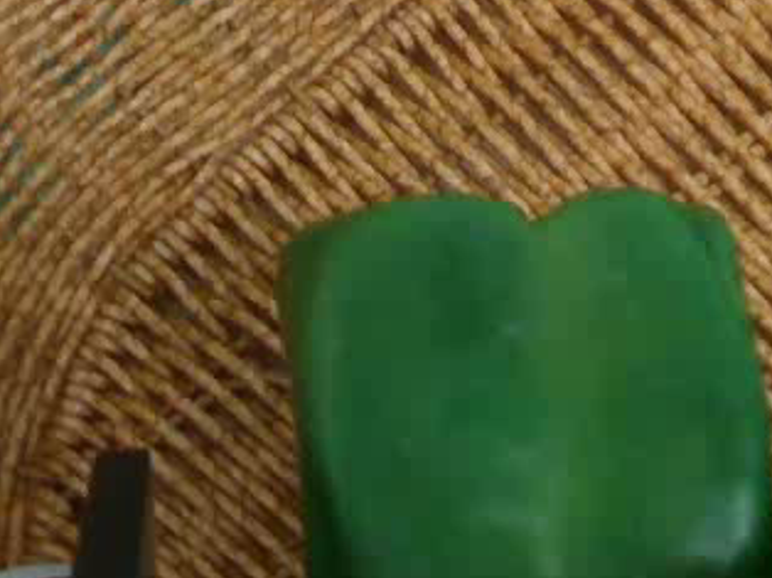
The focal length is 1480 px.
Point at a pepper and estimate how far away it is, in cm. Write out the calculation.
Pixel: (542, 534)
Edges: (303, 468), (767, 447)
Apparent size = √((767 − 303)² + (468 − 447)²) = 464 px
True size ≈ 5.4 cm
Distance = focal length × true size / apparent size = 1480 × 5.4 / 464 = 17.2 cm
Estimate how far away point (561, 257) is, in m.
0.18
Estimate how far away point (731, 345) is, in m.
0.18
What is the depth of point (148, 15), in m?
0.25
